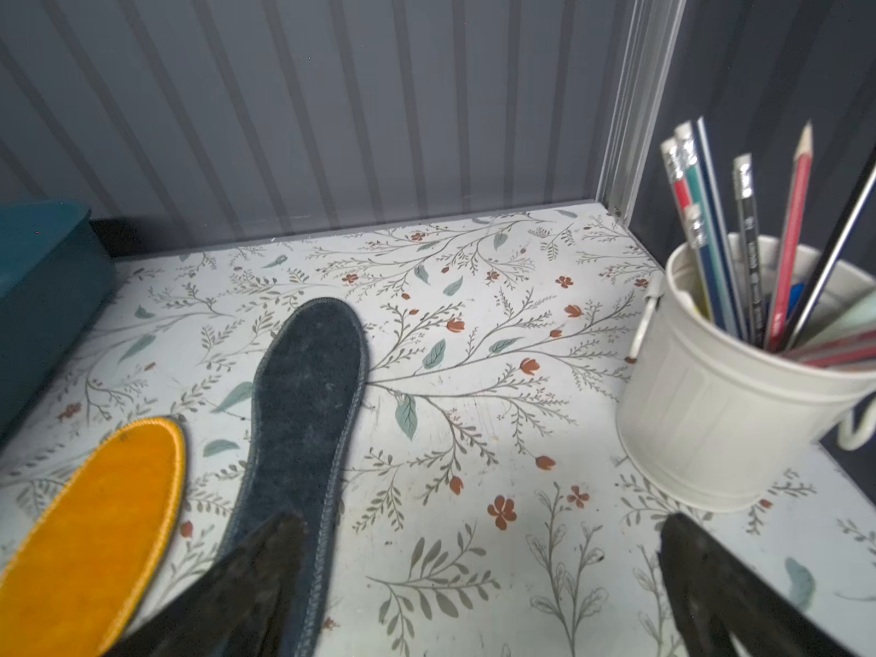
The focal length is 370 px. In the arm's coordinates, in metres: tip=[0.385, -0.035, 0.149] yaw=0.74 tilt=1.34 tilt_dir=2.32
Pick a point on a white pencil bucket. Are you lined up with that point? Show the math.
White pencil bucket: pixel (724, 409)
Going straight down, the gripper lands at: (490, 651)
Offset right in the image ≈ 0.108 m
Offset up in the image ≈ 0.066 m
Image right, in the arm's axes = (cos(yaw), sin(yaw)) = (cos(0.74), sin(0.74)) = (0.738, 0.674)
Image up, in the arm's axes = (-sin(yaw), cos(yaw)) = (-0.674, 0.738)
Move = offset right × image right + offset up × image up = 0.108 × (0.738, 0.674) + 0.066 × (-0.674, 0.738) = (0.035, 0.122) m
Goal = tip + move = (0.385, -0.035) + (0.035, 0.122) = (0.420, 0.087) m
Distance to move = √(0.035² + 0.122²) = 0.127 m
Lined up (within 0.02 m)? 0.127 ≥ 0.02, so no
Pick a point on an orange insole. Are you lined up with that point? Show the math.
Orange insole: pixel (74, 580)
Going straight down, the gripper lands at: (490, 651)
Offset right in the image ≈ -0.213 m
Offset up in the image ≈ 0.022 m
Image right, in the arm's axes = (cos(yaw), sin(yaw)) = (cos(0.74), sin(0.74)) = (0.738, 0.674)
Image up, in the arm's axes = (-sin(yaw), cos(yaw)) = (-0.674, 0.738)
Move = offset right × image right + offset up × image up = -0.213 × (0.738, 0.674) + 0.022 × (-0.674, 0.738) = (-0.172, -0.127) m
Goal = tip + move = (0.385, -0.035) + (-0.172, -0.127) = (0.213, -0.162) m
Distance to move = √((-0.172)² + (-0.127)²) = 0.214 m
Lined up (within 0.02 m)? 0.214 ≥ 0.02, so no
